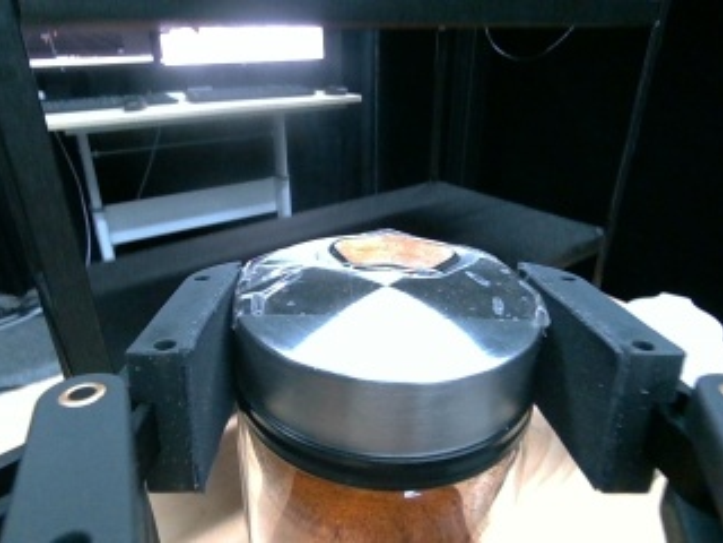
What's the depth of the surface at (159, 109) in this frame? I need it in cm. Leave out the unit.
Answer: 133.7
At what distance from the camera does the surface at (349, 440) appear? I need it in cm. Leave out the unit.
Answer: 7.8
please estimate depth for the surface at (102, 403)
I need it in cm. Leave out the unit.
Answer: 6.5
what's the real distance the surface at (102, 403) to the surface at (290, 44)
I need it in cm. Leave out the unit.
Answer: 194.5
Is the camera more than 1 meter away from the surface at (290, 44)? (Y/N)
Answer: Y
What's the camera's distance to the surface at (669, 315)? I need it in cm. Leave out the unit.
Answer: 31.2
